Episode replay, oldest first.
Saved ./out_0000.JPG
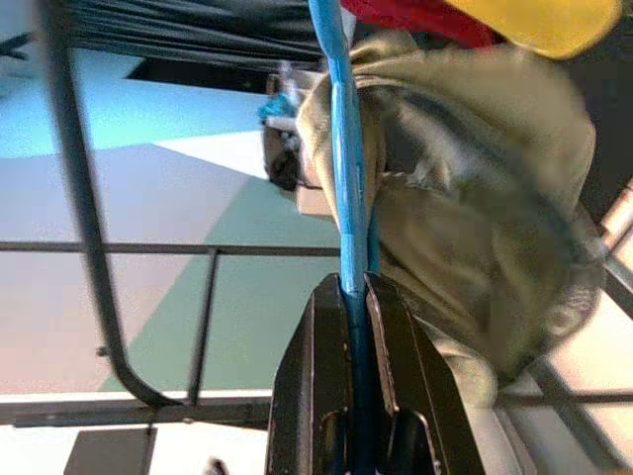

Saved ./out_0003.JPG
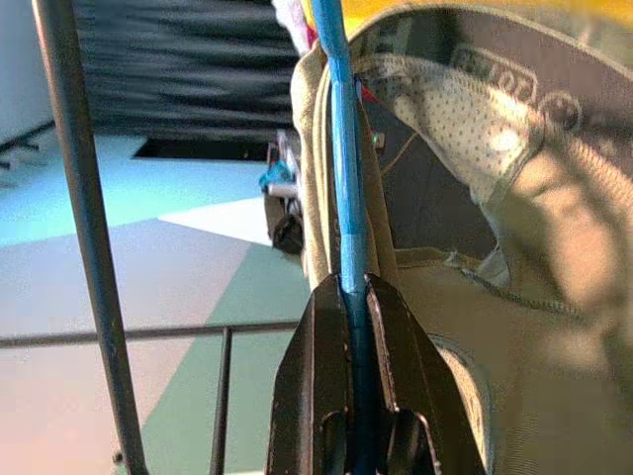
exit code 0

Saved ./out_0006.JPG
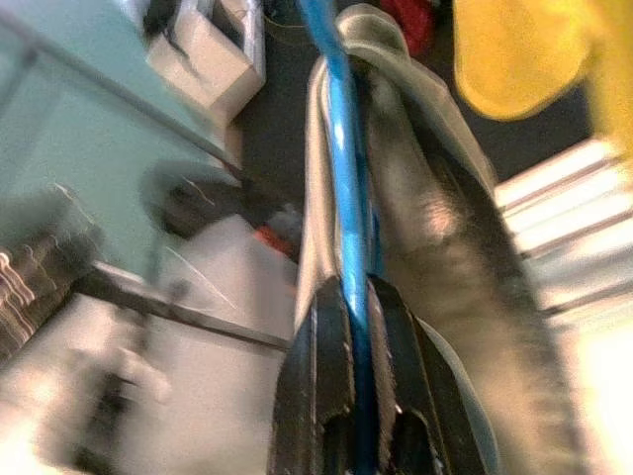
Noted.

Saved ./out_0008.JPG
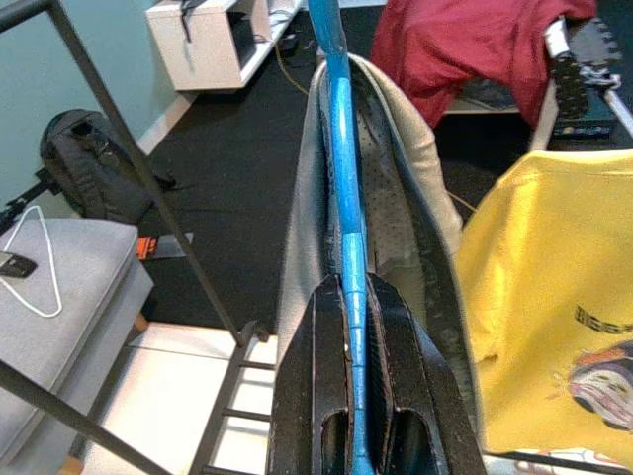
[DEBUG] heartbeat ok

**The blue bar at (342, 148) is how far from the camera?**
Approximately 4.5 inches.

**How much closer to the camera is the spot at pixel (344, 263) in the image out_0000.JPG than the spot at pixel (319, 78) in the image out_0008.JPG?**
1.5 inches.

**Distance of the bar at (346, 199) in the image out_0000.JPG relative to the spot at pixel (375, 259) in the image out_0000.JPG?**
Approximately 1.1 inches.

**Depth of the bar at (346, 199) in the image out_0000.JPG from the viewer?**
Approximately 3.9 inches.

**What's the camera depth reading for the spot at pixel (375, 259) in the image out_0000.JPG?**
Approximately 4.7 inches.

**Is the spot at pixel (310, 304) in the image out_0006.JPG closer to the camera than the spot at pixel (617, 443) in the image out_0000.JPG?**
Yes.

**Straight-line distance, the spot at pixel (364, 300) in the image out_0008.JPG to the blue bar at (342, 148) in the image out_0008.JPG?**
Approximately 1.8 inches.

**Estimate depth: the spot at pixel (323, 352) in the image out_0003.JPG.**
Approximately 2.8 inches.

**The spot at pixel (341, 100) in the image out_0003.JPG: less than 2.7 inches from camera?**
No.

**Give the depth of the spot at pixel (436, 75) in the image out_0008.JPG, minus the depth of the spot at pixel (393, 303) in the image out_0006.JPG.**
39.8 inches.

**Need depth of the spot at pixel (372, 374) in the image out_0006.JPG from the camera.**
Approximately 3.0 inches.

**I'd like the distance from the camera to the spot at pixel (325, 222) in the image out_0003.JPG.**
Approximately 4.7 inches.

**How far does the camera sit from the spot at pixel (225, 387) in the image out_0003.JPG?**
Approximately 29.0 inches.

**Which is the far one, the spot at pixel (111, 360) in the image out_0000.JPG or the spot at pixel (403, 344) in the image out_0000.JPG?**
The spot at pixel (111, 360) in the image out_0000.JPG.

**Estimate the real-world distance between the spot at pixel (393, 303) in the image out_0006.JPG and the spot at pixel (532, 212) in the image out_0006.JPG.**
Approximately 35.2 inches.

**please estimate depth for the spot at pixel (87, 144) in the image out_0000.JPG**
Approximately 13.8 inches.

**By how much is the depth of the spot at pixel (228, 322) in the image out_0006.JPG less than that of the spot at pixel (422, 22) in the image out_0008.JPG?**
12.1 inches.

